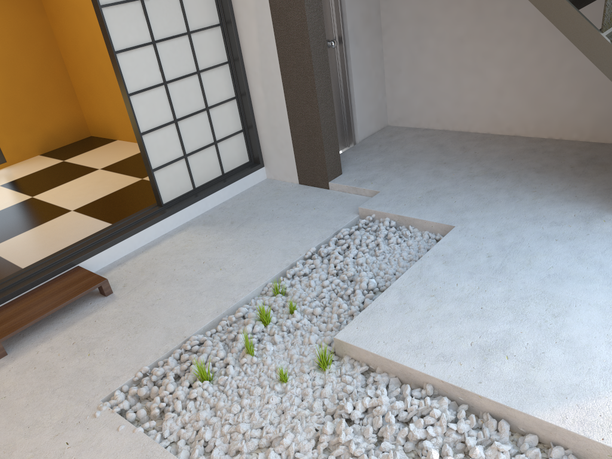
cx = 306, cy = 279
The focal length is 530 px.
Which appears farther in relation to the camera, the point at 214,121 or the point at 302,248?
the point at 214,121

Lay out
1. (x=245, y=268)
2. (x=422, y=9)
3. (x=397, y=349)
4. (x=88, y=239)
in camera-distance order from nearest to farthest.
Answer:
(x=397, y=349), (x=245, y=268), (x=88, y=239), (x=422, y=9)

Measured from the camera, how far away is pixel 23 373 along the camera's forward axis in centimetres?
263

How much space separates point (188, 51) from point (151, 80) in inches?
14.8

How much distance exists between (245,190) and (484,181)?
1.84 m

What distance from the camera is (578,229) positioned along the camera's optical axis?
289 cm

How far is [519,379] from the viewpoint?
6.65ft

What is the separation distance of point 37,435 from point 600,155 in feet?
12.5

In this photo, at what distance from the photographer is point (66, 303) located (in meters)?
2.97

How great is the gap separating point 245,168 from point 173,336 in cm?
202

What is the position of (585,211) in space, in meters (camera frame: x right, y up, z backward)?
(1.61, 0.39, -3.04)

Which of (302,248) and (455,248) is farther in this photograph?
(302,248)

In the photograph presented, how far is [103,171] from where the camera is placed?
4.84 metres

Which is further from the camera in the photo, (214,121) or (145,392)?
(214,121)

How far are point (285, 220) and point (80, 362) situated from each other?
165 cm

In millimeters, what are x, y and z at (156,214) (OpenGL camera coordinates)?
(-1063, 460, -3760)

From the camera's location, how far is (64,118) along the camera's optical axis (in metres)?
5.80

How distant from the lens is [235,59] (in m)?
3.95

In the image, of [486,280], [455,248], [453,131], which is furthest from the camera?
[453,131]

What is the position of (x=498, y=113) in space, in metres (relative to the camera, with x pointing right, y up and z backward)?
(1.55, 1.34, -4.25)

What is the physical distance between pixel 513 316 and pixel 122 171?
12.2ft

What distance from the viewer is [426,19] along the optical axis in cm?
425

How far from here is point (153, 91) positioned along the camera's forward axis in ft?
11.7
